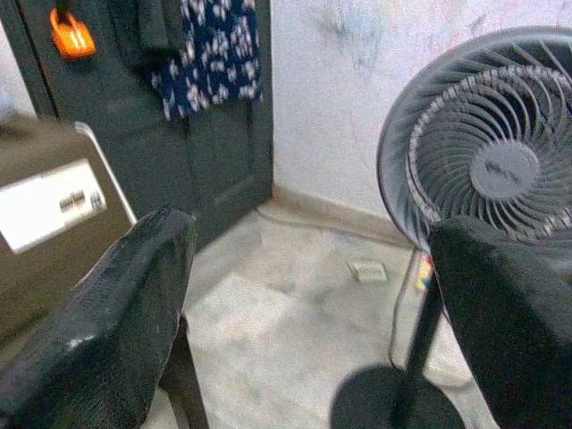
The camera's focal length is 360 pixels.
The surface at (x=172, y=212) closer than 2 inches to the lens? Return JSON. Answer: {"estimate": false}
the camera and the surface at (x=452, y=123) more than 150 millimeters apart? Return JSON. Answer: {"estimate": true}
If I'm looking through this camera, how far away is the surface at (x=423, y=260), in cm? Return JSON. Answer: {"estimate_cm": 124.5}
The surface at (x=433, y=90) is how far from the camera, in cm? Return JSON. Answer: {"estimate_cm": 38.0}
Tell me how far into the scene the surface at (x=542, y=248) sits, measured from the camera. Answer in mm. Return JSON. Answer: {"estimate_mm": 383}
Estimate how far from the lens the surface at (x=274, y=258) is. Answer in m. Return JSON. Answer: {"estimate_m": 1.277}
